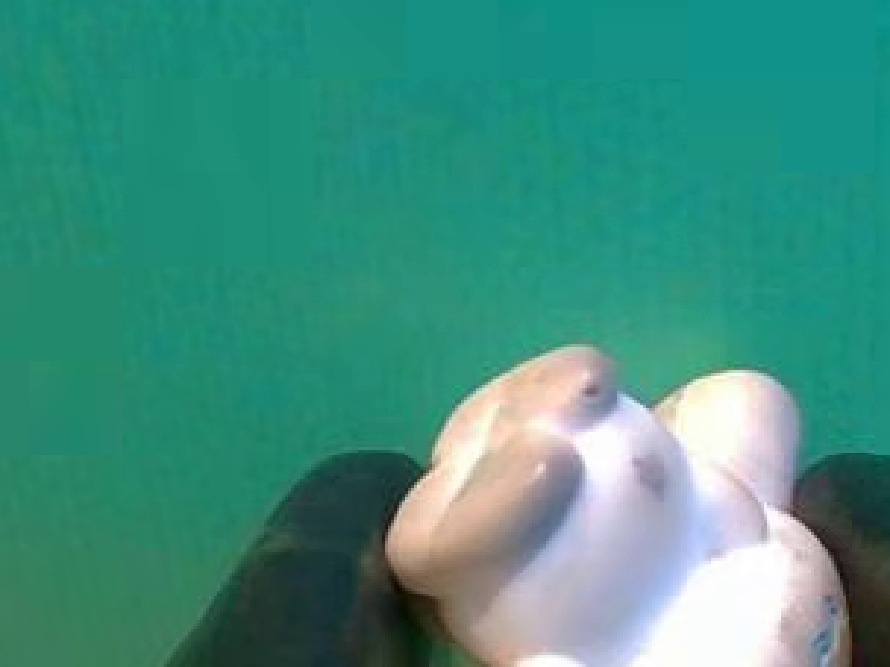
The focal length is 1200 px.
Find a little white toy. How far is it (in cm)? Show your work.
Pixel: (606, 547)
Edge pixels: (468, 649), (847, 649)
Size in the image = 847 - 468 = 379 px
Real size: about 2.5 cm
Distance = focal length * real size / size in the image = 1200 * 2.5 / 379 = 7.9 cm
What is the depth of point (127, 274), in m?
0.096
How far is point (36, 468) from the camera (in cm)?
10.1
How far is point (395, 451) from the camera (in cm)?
10.3
